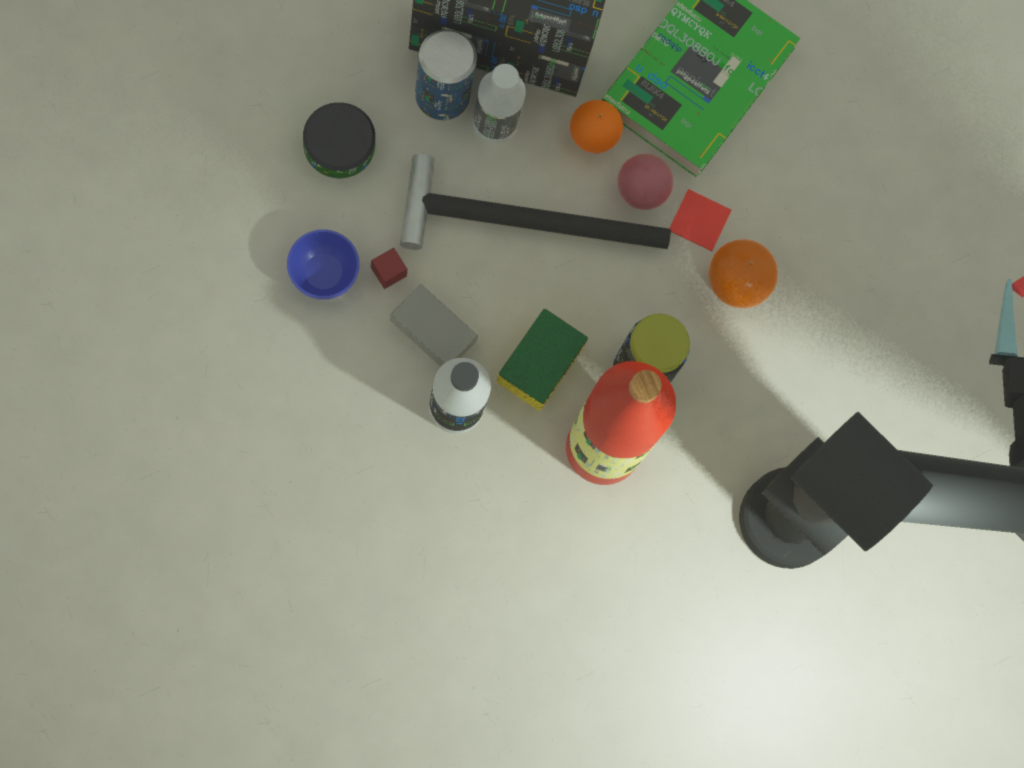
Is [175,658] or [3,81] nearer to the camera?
[175,658]

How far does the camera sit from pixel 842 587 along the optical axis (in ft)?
7.115

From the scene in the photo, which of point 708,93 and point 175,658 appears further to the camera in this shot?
point 708,93

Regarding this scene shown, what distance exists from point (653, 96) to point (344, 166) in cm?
38.0

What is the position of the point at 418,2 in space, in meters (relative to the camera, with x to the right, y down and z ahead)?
(-0.106, -0.433, 2.145)

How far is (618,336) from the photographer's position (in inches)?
87.21

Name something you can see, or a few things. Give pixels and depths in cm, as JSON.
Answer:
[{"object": "bottle", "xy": [499, 104], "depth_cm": 215.3}, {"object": "jar", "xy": [657, 344], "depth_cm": 207.6}]

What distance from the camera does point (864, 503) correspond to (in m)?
1.671

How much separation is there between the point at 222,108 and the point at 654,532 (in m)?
0.713

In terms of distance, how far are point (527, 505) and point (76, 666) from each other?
0.531 m

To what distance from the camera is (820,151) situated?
7.525 feet

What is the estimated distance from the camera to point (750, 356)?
7.297 ft

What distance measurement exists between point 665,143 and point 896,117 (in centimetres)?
29.9

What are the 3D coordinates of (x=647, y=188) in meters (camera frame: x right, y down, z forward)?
(0.158, -0.227, 2.196)

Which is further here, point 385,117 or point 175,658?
point 385,117

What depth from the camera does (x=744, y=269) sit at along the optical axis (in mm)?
2170

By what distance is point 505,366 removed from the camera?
2.152 meters

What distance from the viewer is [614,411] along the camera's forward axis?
75.78 inches
